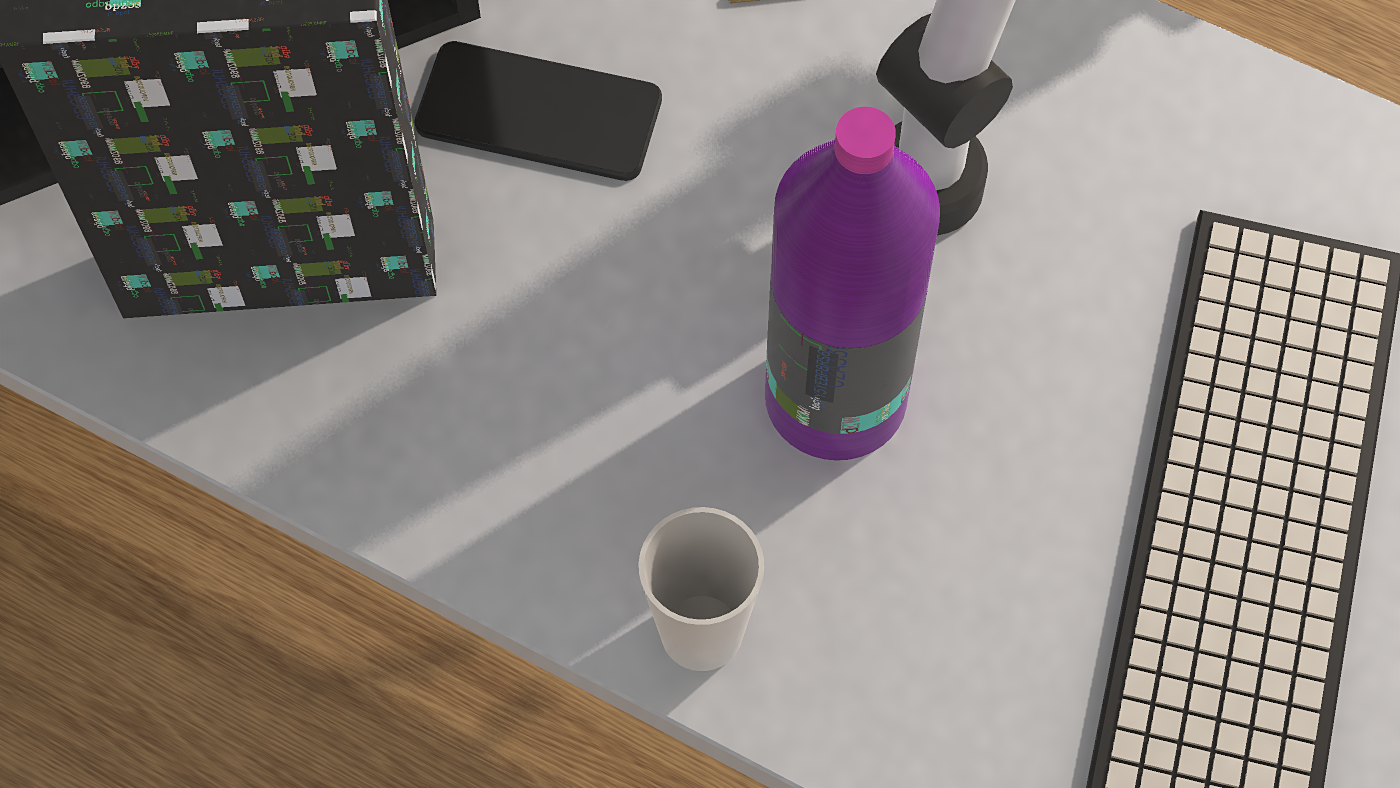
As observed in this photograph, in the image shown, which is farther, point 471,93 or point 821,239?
point 471,93

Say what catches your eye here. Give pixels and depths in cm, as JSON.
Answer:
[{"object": "cup", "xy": [701, 584], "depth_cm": 143.2}, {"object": "keyboard", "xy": [1250, 514], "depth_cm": 145.2}]

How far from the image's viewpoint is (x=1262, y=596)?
143.0cm

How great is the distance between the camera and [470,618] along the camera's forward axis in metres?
1.446

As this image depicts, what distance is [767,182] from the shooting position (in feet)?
5.147

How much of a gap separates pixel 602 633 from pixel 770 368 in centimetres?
18.5

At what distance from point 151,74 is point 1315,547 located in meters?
0.721

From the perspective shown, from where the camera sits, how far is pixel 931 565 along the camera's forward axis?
145.7 cm

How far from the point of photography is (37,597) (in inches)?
83.46

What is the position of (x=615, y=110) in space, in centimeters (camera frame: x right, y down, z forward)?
(-5.5, -18.4, 158.2)

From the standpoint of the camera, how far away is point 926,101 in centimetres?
142.8

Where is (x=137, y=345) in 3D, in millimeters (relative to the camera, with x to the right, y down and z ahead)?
(-350, -30, 1520)

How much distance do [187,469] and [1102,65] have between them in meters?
0.644

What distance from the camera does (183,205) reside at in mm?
1408

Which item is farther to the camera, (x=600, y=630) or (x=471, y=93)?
(x=471, y=93)

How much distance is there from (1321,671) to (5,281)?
0.840 meters

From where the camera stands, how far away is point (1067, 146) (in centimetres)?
157.9

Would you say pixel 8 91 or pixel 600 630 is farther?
pixel 8 91
